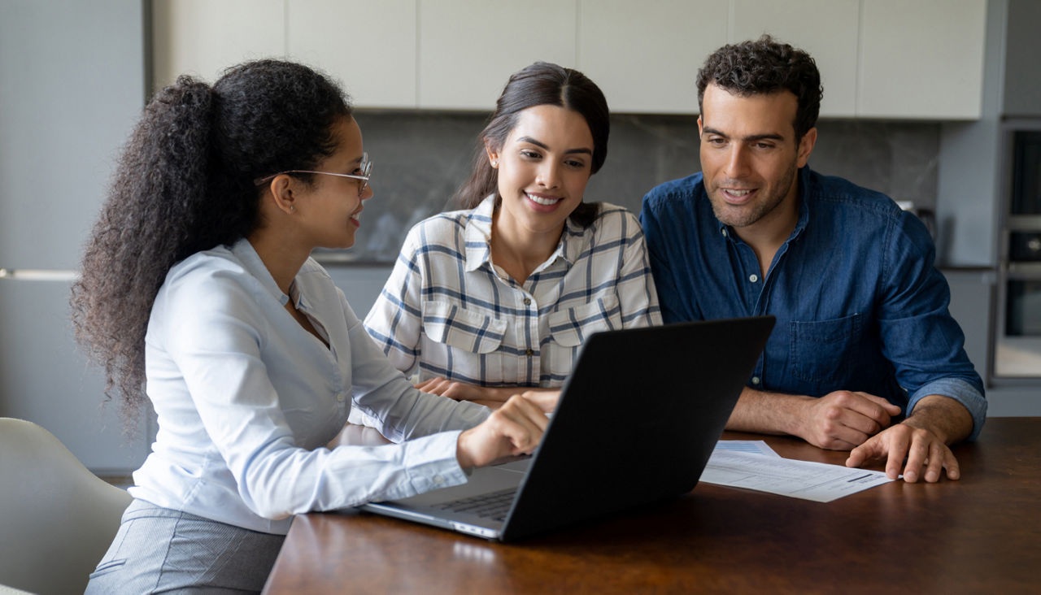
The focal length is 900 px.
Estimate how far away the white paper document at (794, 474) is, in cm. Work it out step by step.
Opposite edges: (713, 451), (890, 481)
Real size ≈ 23.6 cm
Apparent size = √((890 − 713)² + (481 − 451)²) = 180 px
Depth = focal length × real size ÷ apparent size = 900 × 23.6 ÷ 180 = 118.0 cm
